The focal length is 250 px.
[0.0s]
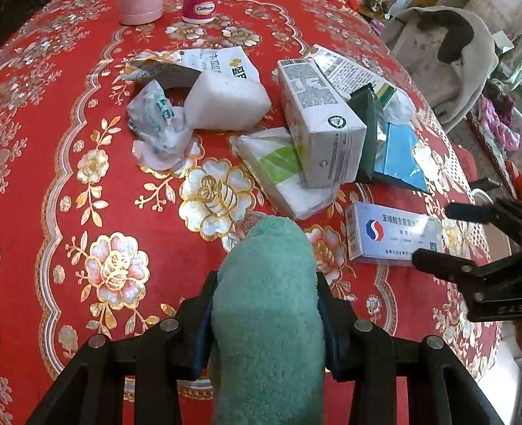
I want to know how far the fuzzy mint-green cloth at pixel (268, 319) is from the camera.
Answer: 7.6 centimetres
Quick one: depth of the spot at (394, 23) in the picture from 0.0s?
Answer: 74.3 centimetres
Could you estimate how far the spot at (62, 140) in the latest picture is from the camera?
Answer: 15.5 centimetres
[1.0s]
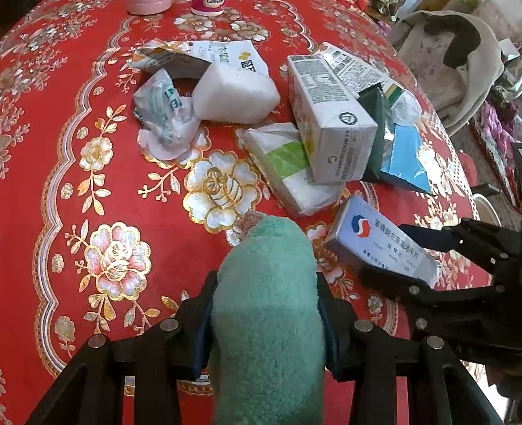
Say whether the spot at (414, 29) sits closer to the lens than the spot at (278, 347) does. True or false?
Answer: false
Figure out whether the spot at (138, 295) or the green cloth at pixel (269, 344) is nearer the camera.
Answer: the green cloth at pixel (269, 344)
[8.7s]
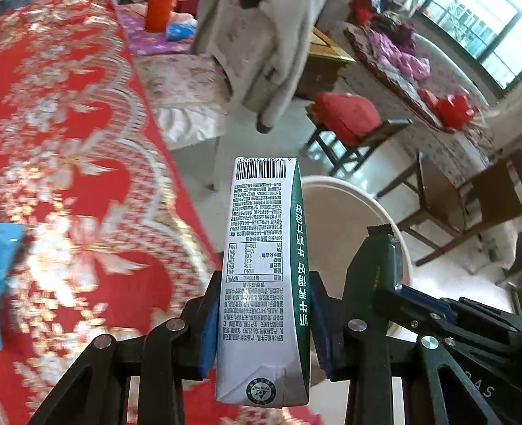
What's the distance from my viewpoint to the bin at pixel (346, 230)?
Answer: 42.8 centimetres
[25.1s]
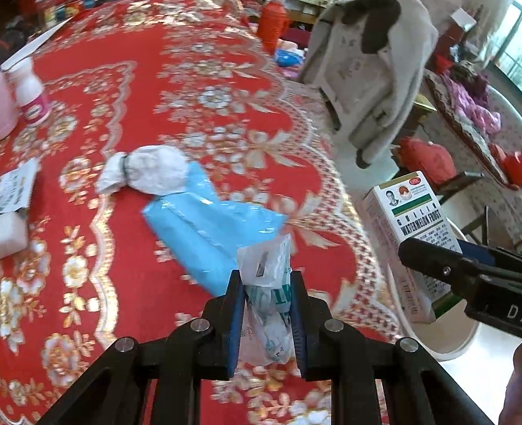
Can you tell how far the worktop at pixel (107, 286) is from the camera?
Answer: 17.7 centimetres
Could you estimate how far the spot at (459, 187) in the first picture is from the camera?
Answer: 28.6 centimetres
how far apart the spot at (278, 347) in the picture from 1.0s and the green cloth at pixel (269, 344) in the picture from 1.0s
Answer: 0.3 centimetres
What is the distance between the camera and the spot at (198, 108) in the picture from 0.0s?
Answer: 16.0 centimetres
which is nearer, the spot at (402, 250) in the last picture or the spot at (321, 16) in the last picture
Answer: the spot at (402, 250) in the last picture
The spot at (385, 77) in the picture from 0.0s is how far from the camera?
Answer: 34.6 centimetres
